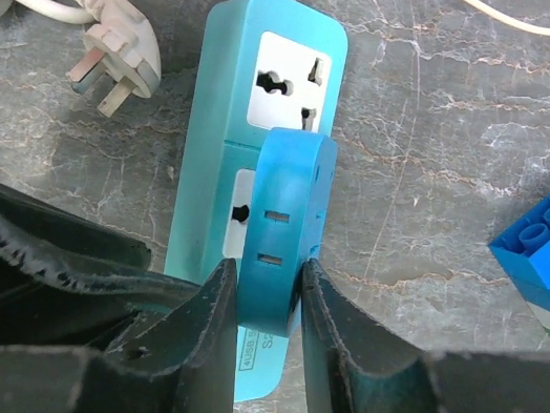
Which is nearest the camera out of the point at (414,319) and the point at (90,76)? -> the point at (90,76)
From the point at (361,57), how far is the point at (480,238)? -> 4.3 inches
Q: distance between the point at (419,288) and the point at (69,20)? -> 7.9 inches
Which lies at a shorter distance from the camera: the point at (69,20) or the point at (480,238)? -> the point at (69,20)
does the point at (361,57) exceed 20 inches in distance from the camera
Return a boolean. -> false
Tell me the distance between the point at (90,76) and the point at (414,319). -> 7.4 inches
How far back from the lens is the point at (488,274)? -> 9.2 inches
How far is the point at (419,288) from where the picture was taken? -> 9.0 inches
